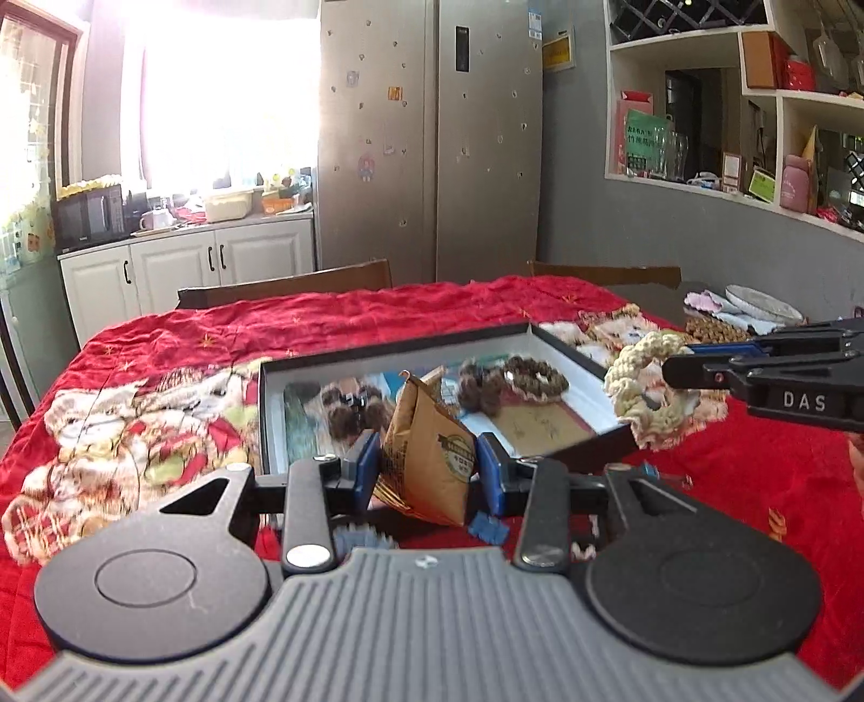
In the frame, the plate at pixel 754,303 relative to the brown scrunchie at pixel 481,386 is on the right.
If the robot picked up the red quilted cloth at pixel 748,466, it would carry it to the brown scrunchie at pixel 481,386 by moving it to the left in the frame.
depth from camera, the plate at pixel 754,303 vs the brown scrunchie at pixel 481,386: farther
Vertical direction of the red quilted cloth at pixel 748,466 from the plate at pixel 754,303 in the frame: down
